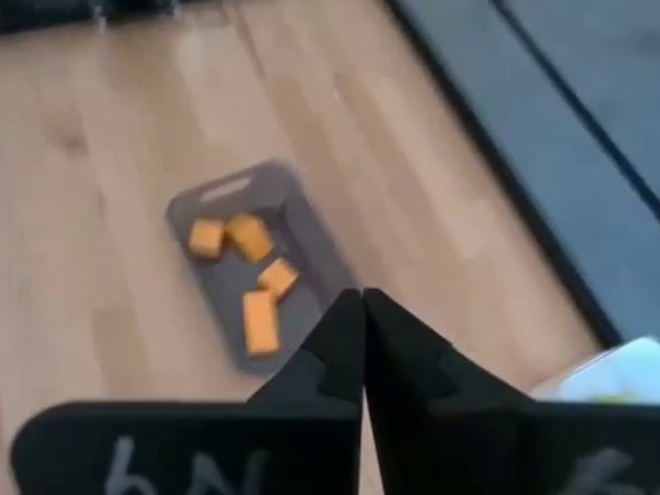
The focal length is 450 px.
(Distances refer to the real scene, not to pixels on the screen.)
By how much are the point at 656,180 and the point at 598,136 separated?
0.908 ft

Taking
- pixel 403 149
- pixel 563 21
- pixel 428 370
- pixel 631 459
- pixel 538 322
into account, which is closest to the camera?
pixel 631 459

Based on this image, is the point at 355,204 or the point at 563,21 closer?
the point at 355,204

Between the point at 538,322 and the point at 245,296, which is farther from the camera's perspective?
the point at 538,322

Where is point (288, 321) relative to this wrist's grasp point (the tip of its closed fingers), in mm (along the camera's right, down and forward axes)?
(-52, 61, 374)

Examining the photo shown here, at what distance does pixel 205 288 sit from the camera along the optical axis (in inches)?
18.91

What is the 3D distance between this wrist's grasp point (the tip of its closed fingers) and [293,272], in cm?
36.2

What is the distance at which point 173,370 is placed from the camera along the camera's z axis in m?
0.443

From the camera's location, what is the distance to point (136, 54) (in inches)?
23.28

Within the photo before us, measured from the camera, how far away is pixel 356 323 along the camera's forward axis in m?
0.088

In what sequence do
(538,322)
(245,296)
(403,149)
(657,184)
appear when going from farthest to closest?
(657,184), (403,149), (538,322), (245,296)

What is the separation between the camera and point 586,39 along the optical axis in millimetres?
2090

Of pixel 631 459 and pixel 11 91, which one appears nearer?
pixel 631 459

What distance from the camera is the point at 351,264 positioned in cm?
52.4

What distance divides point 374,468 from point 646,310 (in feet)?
5.057

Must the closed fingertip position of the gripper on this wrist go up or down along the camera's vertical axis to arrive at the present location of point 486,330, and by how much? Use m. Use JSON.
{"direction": "down", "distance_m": 0.077}

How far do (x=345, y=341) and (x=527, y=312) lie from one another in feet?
1.688

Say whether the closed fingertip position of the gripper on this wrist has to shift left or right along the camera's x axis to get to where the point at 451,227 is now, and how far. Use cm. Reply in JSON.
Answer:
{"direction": "right", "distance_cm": 14.7}

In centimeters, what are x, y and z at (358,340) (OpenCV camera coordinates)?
(0.5, 1.7, 8.1)

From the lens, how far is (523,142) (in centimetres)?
177.0

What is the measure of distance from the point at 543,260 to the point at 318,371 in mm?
569

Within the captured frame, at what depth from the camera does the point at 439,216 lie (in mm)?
571

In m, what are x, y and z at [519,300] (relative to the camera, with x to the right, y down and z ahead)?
(0.225, 0.063, 0.540)

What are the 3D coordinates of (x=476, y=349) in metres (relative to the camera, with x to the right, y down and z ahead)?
(0.164, 0.115, 0.506)

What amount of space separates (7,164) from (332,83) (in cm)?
42.2

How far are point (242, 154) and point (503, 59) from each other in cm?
176.7

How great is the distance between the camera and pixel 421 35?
0.671 meters
